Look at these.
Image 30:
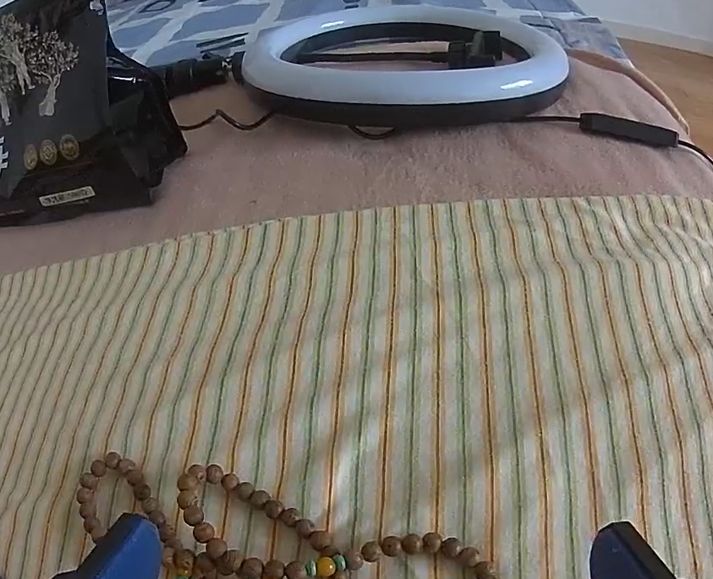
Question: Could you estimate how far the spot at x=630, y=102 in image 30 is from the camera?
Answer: approx. 34.6 cm

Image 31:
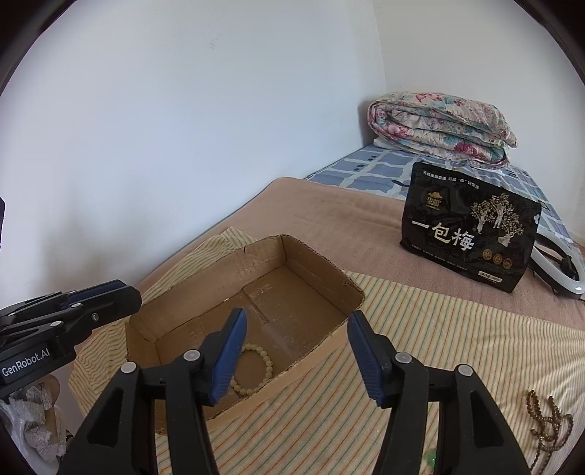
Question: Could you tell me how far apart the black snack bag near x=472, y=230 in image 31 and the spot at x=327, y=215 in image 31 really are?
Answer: approx. 29.6 cm

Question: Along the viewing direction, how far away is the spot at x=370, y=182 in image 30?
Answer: approx. 28.7 cm

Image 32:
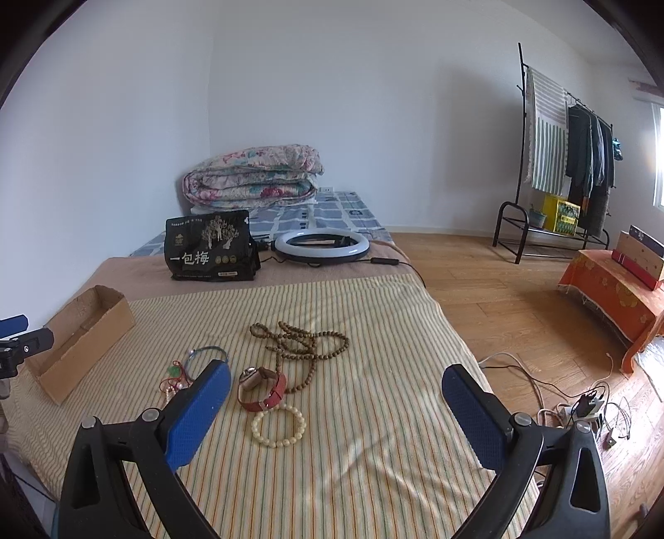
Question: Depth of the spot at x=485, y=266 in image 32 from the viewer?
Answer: approx. 137.7 cm

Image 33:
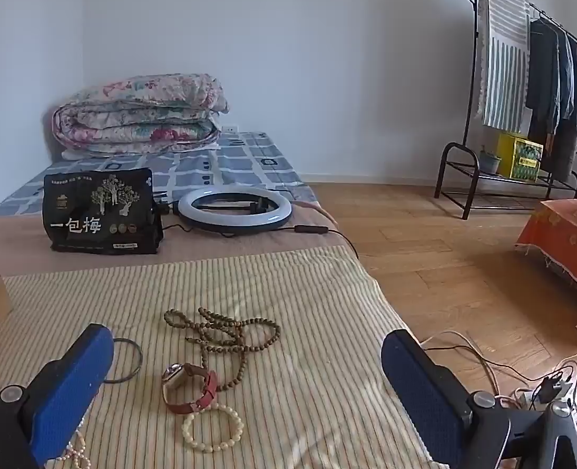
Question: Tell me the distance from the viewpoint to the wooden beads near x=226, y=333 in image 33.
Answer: approx. 39.1 cm

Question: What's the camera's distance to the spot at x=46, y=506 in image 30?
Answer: approx. 16.7 cm

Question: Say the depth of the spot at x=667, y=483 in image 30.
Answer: approx. 15.0 cm

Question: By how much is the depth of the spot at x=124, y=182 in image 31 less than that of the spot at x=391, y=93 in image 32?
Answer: 101.8 cm

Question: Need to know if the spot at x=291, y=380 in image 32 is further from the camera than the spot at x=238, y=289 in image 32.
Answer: no

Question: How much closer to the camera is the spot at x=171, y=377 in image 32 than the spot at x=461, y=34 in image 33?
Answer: 136.9 cm

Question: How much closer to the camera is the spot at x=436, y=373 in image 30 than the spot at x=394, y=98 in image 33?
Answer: 162.7 cm

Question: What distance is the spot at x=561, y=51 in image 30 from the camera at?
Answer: approx. 34.9 cm

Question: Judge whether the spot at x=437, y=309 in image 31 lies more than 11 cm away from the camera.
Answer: yes

